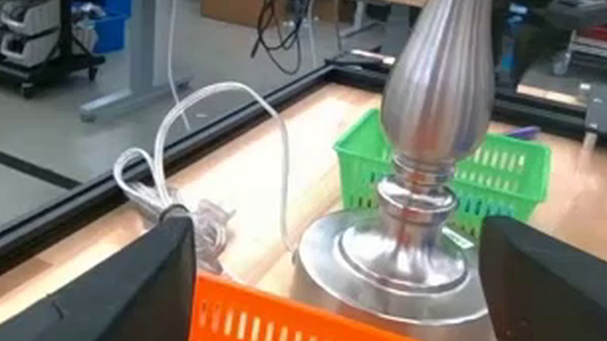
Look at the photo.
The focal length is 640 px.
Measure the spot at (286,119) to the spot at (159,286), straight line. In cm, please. 59
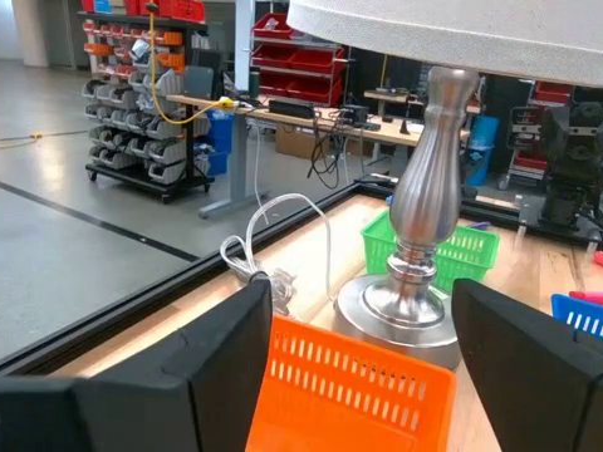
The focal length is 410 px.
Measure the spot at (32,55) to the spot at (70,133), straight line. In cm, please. 201
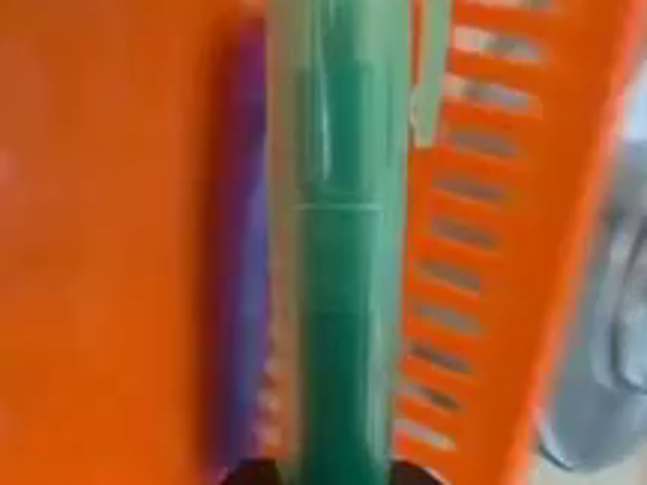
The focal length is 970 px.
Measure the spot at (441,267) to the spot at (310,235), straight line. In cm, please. 7
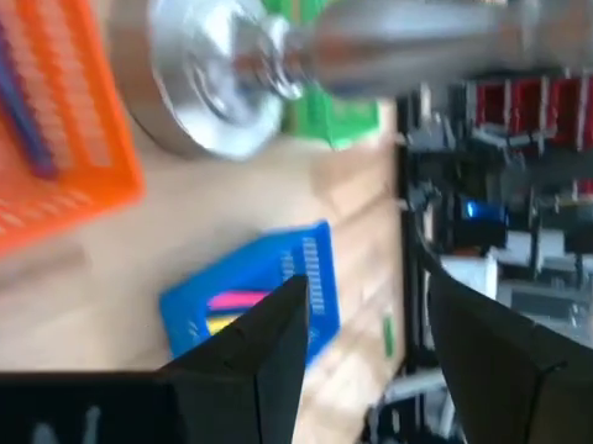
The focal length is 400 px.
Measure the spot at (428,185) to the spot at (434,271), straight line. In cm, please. 16
